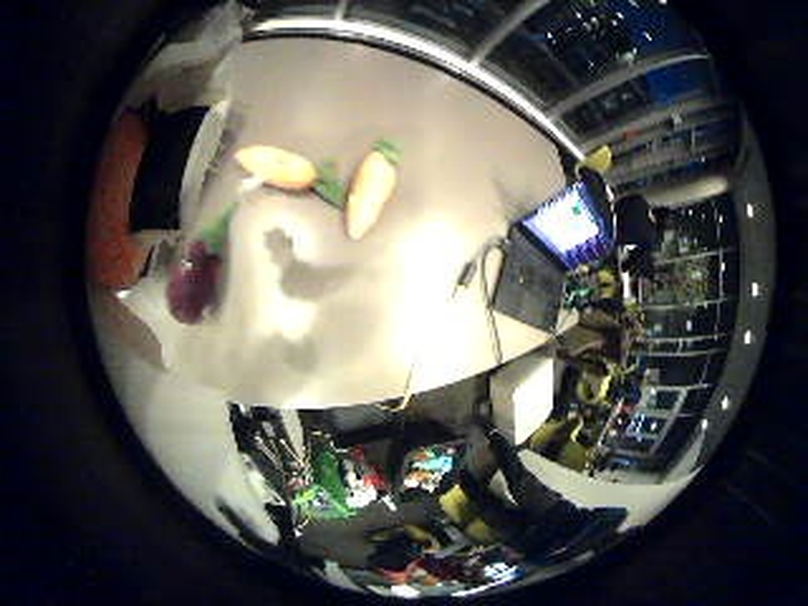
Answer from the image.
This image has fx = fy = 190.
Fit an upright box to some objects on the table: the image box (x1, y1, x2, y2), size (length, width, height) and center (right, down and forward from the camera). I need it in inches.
1. orange toy carrot: [346, 139, 401, 240], [8.4, 2.9, 2.3], [-2.3, -8.3, 11.6] in

